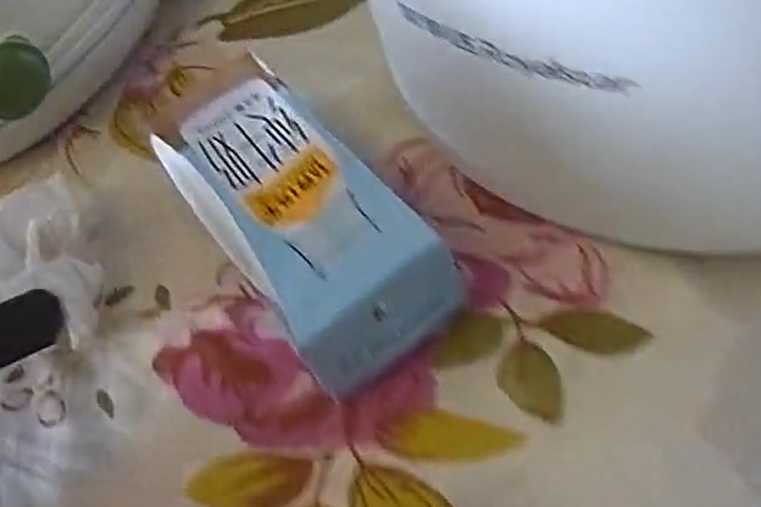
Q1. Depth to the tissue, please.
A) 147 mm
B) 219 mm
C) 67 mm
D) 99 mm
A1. B) 219 mm

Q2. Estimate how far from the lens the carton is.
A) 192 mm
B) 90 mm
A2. A) 192 mm

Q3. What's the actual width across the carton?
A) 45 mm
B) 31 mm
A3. A) 45 mm

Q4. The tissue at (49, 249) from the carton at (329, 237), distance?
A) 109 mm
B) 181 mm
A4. A) 109 mm

